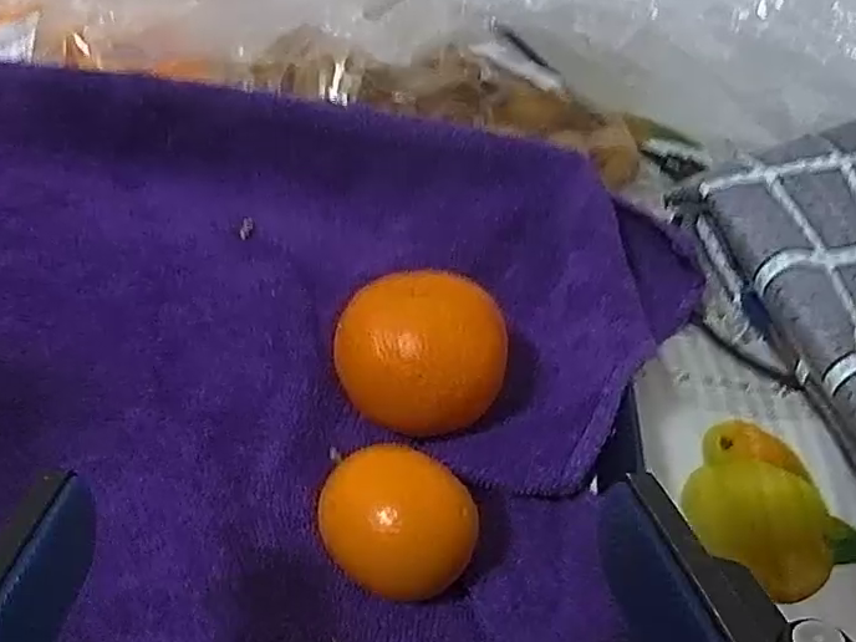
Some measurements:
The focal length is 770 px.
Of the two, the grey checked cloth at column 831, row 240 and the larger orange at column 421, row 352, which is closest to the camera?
The larger orange.
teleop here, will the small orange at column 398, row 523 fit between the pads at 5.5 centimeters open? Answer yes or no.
Yes.
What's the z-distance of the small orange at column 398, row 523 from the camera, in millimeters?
Approx. 143 millimeters.
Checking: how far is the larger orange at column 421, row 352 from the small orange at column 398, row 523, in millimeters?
Approx. 44 millimeters.
